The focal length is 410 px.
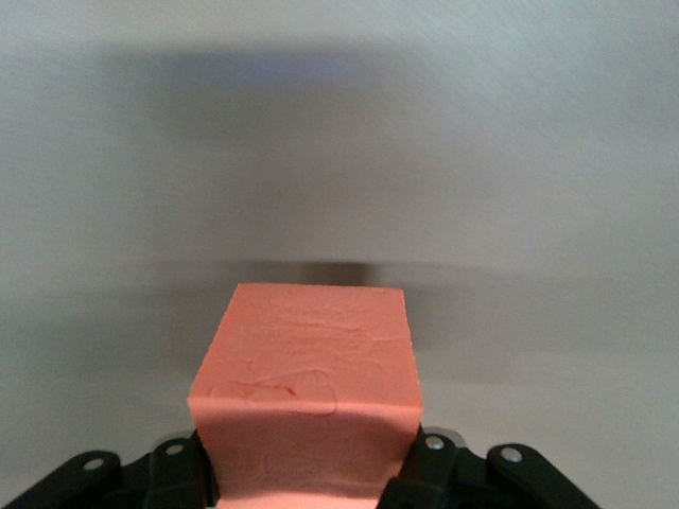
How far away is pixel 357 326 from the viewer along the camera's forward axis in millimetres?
138

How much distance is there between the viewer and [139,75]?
0.146m

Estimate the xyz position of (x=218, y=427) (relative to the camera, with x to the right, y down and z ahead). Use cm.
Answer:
(-3.5, 4.8, 11.4)

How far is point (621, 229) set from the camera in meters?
0.165

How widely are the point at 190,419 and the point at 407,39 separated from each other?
213 millimetres

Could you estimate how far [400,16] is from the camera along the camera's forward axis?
0.135 m

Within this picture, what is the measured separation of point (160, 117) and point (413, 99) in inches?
3.68

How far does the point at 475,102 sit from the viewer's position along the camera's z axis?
146 millimetres

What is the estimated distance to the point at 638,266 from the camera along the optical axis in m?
0.172

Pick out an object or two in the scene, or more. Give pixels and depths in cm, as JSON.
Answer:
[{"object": "orange block", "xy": [308, 366], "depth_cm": 12.3}]

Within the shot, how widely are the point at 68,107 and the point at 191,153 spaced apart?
4.7 cm

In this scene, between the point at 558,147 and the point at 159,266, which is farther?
the point at 159,266

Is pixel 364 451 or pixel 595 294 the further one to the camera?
pixel 595 294

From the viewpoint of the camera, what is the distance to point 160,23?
13.9 cm

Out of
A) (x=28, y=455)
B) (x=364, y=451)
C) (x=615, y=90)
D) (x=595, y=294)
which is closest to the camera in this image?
(x=364, y=451)

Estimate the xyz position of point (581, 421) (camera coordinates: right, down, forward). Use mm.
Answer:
(126, 87, 213)

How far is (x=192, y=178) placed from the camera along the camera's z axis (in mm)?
163

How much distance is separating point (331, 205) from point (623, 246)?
122mm
